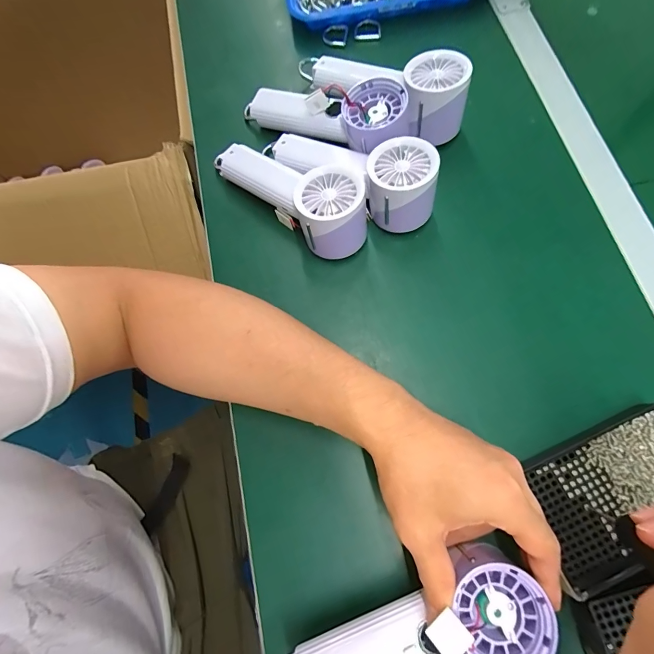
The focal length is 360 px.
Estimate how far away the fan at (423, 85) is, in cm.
39.0
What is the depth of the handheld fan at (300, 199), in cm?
35.9
